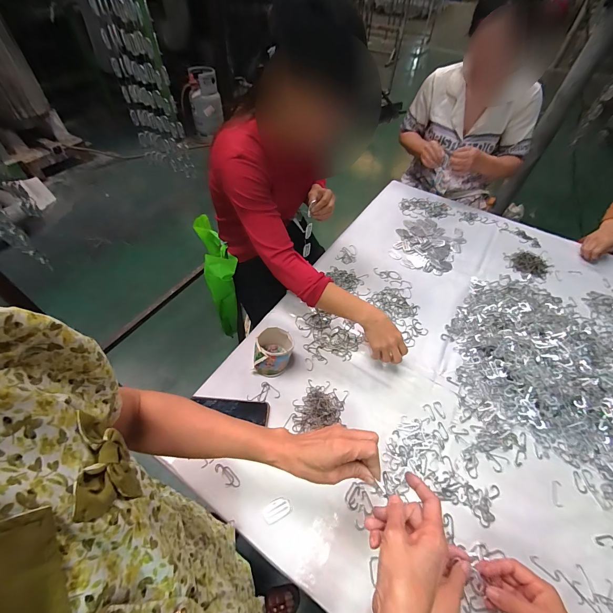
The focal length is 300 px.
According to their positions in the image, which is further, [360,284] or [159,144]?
[159,144]

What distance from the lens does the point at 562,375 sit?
2.054 feet

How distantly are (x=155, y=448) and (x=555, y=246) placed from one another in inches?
51.23

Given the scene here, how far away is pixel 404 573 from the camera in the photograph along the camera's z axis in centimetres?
25.9

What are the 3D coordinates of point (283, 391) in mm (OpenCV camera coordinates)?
(-52, 188, 659)

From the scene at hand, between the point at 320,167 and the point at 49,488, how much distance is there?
692mm

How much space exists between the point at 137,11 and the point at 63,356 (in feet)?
3.13

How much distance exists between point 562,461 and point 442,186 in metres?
1.09

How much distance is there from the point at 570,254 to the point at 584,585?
3.064 feet

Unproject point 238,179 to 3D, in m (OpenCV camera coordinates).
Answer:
(-0.142, -0.267, 0.626)

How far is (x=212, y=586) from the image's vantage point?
1.183ft

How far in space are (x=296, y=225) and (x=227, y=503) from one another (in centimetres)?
74.8

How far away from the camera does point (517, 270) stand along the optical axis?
94.0cm

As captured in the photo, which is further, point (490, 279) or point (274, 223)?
point (490, 279)

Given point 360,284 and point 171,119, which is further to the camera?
point 171,119

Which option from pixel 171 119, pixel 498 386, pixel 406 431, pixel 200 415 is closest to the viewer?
pixel 200 415

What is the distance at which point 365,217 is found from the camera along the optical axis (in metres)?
1.10

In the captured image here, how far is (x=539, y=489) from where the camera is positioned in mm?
560

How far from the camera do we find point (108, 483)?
237mm

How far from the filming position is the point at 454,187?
1.30 metres

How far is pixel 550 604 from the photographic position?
1.241 ft

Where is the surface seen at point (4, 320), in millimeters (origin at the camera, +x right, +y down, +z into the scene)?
(-218, 10, 215)

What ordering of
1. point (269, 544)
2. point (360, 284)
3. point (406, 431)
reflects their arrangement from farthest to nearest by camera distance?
point (360, 284) → point (406, 431) → point (269, 544)
